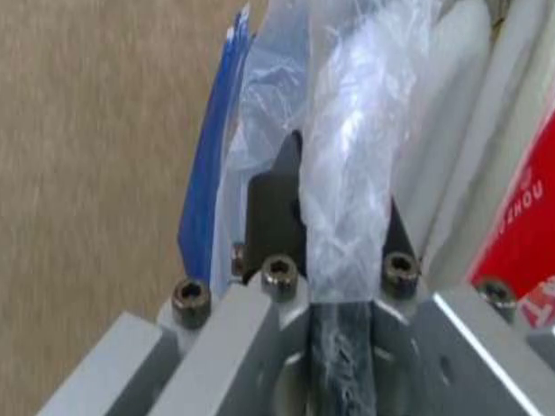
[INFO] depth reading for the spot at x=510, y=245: 142 millimeters.
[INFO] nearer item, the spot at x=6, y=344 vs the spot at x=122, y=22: The spot at x=6, y=344.
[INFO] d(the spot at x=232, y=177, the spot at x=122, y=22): 349 millimeters.
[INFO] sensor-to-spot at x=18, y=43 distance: 419 millimeters.
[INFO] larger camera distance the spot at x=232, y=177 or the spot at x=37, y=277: The spot at x=37, y=277.
